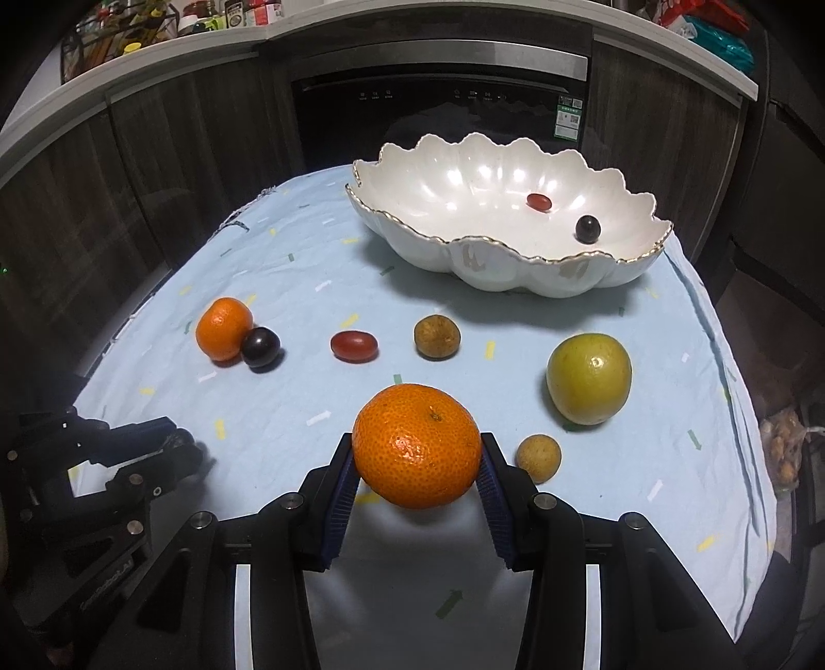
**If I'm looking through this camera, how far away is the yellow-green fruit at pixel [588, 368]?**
5.3 inches

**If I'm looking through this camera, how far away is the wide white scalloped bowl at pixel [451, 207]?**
12.2 inches

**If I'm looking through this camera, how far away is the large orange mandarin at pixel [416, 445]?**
3.6 inches

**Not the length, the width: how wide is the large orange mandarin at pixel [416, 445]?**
1.7 inches

